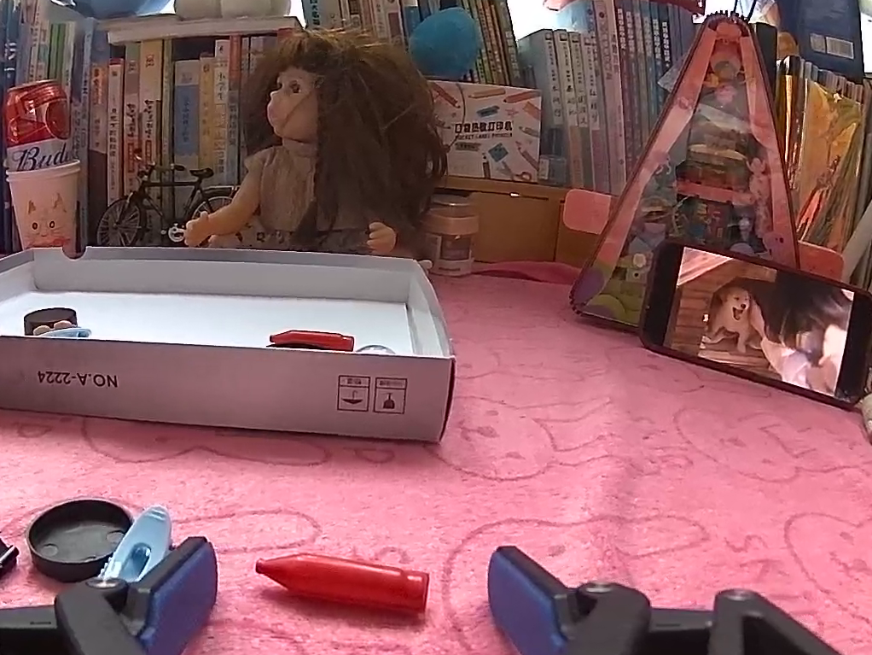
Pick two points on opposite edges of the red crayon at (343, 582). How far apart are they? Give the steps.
Actual size: about 4.5 cm
Opposite edges: (255, 569), (427, 595)
Apparent size = sqrt((427 - 255)^2 + (595 - 569)^2) = 174 px
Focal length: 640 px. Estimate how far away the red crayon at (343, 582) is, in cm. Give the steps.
Depth = focal length * actual size / apparent size = 640 * 4.5 / 174 = 16.6 cm
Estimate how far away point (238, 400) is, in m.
0.25
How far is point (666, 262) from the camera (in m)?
0.39
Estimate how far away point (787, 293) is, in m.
0.35
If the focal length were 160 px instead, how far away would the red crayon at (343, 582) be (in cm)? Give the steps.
Depth = focal length * actual size / apparent size = 160 * 4.5 / 174 = 4.1 cm
